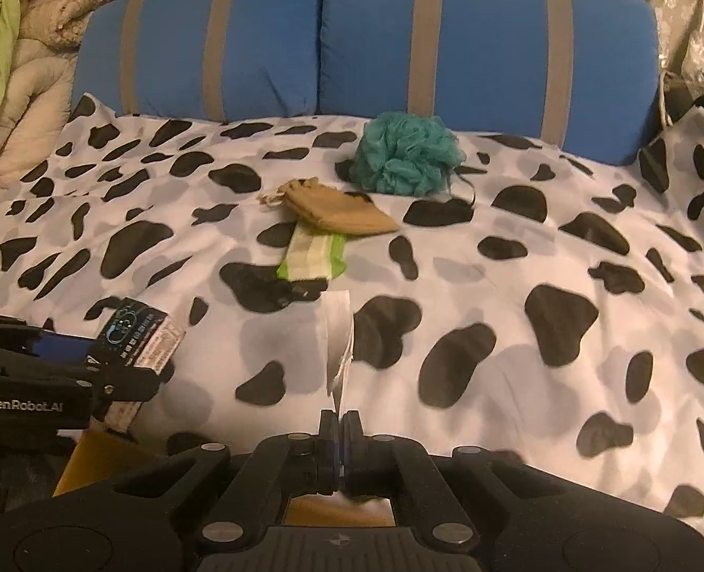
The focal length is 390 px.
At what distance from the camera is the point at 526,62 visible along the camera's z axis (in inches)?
19.61

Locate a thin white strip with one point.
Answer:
(340, 335)

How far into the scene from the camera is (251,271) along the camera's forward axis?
14.40 inches

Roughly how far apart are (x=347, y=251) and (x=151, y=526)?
34.2 cm

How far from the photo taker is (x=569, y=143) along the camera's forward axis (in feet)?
1.77

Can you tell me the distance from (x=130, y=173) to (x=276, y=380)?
0.46 metres

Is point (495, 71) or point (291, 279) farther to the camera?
point (495, 71)

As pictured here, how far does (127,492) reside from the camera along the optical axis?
0.199 ft

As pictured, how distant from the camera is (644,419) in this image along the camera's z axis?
0.764ft

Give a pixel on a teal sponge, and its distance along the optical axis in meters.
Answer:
[405, 154], 0.426 meters

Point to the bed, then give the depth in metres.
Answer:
(580, 256), 0.359 metres

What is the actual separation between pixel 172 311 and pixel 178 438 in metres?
0.11

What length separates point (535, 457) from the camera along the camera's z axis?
0.23 meters

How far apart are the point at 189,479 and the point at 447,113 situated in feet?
2.09

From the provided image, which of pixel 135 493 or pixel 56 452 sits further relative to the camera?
pixel 56 452

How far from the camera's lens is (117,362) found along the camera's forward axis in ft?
0.59

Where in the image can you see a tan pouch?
[340,209]

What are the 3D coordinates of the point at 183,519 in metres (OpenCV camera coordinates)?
(-0.031, 0.042, 0.057)

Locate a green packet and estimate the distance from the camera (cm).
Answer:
(314, 259), 35.2 cm

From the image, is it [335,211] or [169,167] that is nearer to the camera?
[335,211]

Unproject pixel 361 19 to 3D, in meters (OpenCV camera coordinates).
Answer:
(0.020, -0.450, 0.549)

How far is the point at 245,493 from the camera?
2.53 inches
